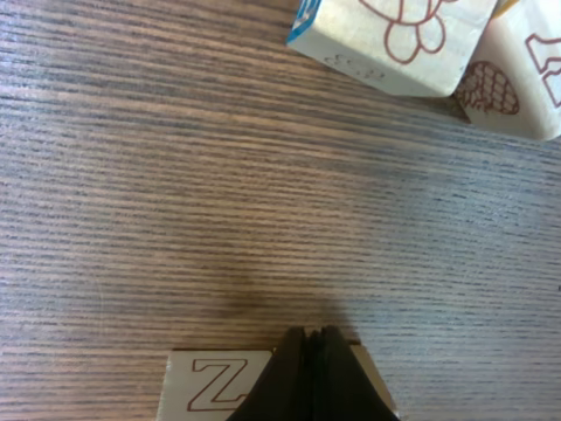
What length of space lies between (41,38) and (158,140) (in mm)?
31

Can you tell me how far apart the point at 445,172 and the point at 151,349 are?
0.10 meters

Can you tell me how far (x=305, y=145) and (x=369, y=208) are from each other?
0.089ft

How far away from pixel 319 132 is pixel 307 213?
0.02 meters

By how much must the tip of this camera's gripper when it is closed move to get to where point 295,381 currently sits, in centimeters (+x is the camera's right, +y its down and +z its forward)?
(-0.5, -0.4, -2.9)

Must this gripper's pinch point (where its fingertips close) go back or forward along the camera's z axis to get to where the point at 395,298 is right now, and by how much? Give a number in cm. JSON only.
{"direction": "forward", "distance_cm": 2.6}

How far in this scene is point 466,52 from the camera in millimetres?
68

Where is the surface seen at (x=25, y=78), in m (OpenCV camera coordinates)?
(-0.056, -0.029, 0.089)

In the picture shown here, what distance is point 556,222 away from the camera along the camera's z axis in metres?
0.12

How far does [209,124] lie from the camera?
0.10m

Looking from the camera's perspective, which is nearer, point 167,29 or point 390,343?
point 167,29

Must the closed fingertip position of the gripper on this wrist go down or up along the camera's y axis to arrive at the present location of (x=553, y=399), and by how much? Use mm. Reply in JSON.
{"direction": "down", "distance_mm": 46}

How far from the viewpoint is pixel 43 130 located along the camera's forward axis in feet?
0.30

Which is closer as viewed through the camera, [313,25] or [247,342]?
[313,25]

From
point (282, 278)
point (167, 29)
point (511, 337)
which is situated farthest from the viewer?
point (511, 337)

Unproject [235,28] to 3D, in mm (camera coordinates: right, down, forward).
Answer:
(-10, -43, 91)

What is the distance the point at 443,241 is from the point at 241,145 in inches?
2.74

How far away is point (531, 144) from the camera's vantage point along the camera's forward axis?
11.0 centimetres

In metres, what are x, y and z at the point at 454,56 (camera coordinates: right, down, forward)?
(0.033, -0.029, 0.068)

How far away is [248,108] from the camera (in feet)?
0.32

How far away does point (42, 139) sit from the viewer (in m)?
0.09

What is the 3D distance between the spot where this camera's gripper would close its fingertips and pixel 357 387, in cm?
3.3

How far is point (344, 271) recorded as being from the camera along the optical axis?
11.5 centimetres

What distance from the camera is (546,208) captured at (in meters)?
0.12

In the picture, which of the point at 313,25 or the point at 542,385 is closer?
the point at 313,25

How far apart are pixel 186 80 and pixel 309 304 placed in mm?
72

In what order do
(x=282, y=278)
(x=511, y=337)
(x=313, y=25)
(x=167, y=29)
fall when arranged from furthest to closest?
(x=511, y=337) → (x=282, y=278) → (x=167, y=29) → (x=313, y=25)
